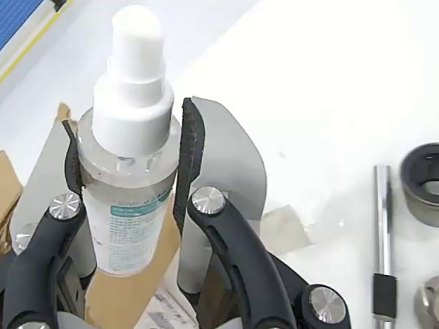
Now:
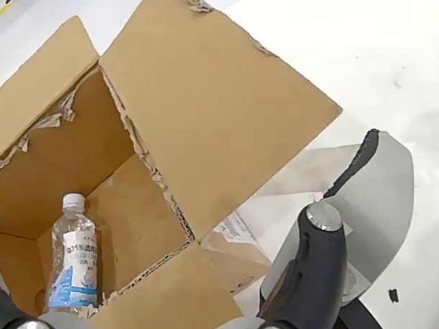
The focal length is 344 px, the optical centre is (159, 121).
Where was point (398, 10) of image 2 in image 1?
[275, 89]
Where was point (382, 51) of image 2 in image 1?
[270, 126]
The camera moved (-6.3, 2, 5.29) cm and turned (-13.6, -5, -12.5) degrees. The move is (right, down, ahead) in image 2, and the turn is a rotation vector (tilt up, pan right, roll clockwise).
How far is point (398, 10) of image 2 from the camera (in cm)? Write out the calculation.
In image 1: (275, 89)
Lens distortion: too large to triangulate
Estimated depth ~ 36.6 cm
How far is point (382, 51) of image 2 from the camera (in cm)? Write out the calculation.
In image 1: (270, 126)
Lens distortion: too large to triangulate
Estimated depth ~ 36.0 cm
